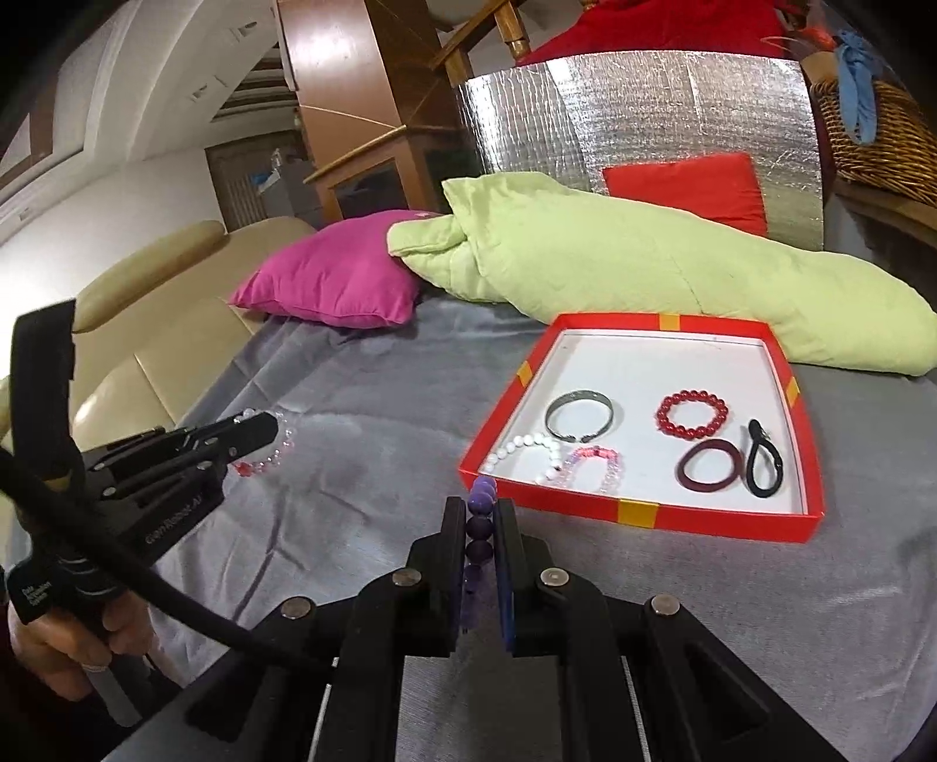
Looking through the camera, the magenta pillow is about 23 inches away.
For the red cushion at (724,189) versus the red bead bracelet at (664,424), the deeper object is the red cushion.
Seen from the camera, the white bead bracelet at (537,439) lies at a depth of 12 inches.
